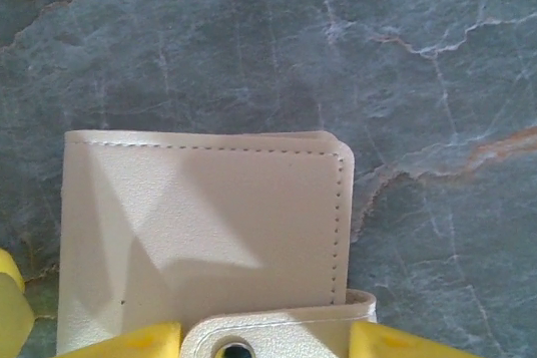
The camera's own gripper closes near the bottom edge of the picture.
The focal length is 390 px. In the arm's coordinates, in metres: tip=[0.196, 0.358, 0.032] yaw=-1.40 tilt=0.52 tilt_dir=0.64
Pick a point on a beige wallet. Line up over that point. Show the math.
Beige wallet: at (215, 234)
Where the gripper would land: (269, 340)
Gap right in the picture: about -0.011 m
Gap up in the picture: about 0.025 m
Picture right, in the arm's axes = (cos(yaw), sin(yaw)) = (cos(-1.40), sin(-1.40)) = (0.170, -0.985)
Picture up, in the arm's axes = (-sin(yaw), cos(yaw)) = (0.985, 0.170)
Move = gap right * picture right + gap up * picture up = -0.011 * (0.170, -0.985) + 0.025 * (0.985, 0.170) = (0.023, 0.015) m
Target = tip + move = (0.196, 0.358) + (0.023, 0.015) = (0.219, 0.373) m
Length of the move = sqrt(0.023^2 + 0.015^2) = 0.027 m
Lined up already (within 0.02 m)? 0.027 >= 0.02, so no
